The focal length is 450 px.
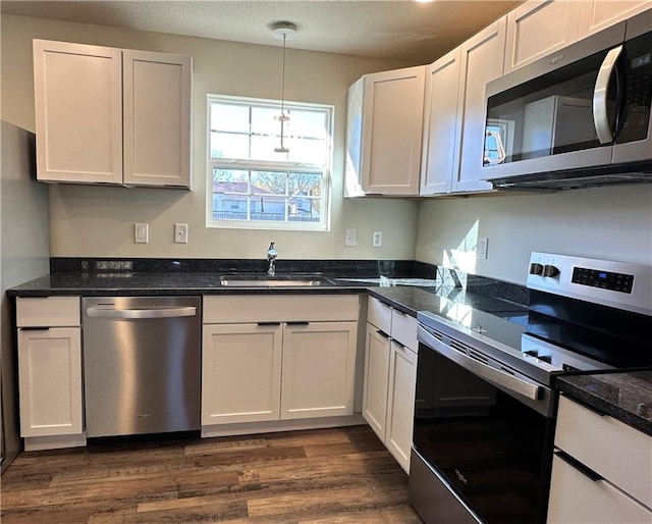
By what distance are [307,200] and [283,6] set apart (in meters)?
1.21

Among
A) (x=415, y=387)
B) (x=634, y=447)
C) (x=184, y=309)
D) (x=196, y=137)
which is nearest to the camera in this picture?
(x=634, y=447)

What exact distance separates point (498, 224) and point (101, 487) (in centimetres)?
233

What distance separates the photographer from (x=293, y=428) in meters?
2.67

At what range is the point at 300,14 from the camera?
2432mm

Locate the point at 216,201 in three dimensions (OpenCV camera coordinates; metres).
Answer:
(-0.73, -0.41, 2.99)

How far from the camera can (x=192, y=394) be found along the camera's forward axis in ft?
7.93

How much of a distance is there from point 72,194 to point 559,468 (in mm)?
2800

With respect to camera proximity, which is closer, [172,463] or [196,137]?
[172,463]

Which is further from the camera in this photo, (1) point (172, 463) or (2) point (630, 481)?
(1) point (172, 463)

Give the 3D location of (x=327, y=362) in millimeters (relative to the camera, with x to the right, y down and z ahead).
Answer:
(9, 581, 2588)

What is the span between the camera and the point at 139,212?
2809 mm

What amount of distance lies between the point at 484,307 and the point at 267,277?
1360 mm

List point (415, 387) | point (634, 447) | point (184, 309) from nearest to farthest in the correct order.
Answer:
point (634, 447) → point (415, 387) → point (184, 309)

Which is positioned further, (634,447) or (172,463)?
(172,463)

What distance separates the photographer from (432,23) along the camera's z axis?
2514 mm

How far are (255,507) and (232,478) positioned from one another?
9.8 inches

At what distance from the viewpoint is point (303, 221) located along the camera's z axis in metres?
3.14

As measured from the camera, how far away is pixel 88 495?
6.53ft

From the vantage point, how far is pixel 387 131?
271 centimetres

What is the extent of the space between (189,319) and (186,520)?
93cm

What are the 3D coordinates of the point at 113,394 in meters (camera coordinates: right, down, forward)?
(-1.10, 0.69, 2.33)

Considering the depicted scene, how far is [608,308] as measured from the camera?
162 centimetres
